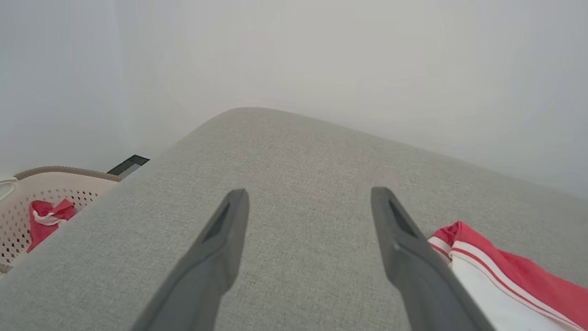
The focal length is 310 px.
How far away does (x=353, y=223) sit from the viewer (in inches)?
12.57

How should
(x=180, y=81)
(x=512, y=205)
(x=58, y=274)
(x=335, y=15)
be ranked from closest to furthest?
(x=58, y=274), (x=512, y=205), (x=335, y=15), (x=180, y=81)

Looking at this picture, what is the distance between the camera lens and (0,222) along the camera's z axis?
61.4 centimetres

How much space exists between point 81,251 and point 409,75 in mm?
515

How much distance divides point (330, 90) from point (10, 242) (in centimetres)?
71.0

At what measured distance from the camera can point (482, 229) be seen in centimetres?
31.9

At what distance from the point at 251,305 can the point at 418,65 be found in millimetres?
458

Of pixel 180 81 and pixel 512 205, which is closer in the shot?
pixel 512 205

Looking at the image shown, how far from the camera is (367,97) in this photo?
57.6cm

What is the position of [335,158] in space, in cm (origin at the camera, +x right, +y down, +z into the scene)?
(5.6, -0.9, 41.5)

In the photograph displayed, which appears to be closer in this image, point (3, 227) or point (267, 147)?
point (267, 147)

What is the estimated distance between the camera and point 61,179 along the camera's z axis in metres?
0.718

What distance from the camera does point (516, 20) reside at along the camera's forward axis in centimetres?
42.5

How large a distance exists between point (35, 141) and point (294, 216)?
63.7 cm

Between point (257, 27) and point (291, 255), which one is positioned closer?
point (291, 255)

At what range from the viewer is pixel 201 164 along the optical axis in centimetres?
38.8

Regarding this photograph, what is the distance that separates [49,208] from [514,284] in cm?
83.4

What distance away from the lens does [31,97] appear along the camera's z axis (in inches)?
24.14

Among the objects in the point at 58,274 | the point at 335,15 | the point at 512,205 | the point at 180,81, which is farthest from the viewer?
the point at 180,81

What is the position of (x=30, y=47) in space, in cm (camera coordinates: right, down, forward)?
(-49.5, -22.1, 57.7)

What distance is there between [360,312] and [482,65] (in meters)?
0.439

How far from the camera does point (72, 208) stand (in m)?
0.713

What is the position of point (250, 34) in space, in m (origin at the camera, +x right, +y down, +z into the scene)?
(-0.087, -0.259, 0.604)
